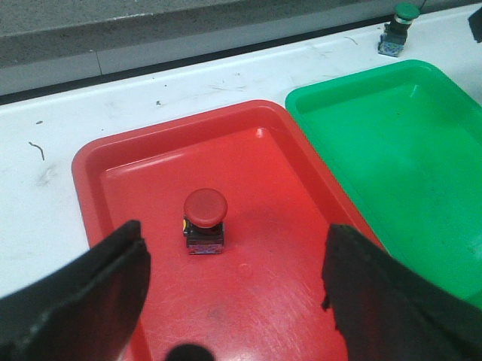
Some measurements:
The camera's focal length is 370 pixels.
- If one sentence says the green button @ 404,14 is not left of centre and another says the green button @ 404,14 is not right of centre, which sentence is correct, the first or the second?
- The first.
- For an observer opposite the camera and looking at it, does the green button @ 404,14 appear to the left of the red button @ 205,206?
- Yes.
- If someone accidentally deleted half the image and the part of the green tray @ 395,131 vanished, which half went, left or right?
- Right.
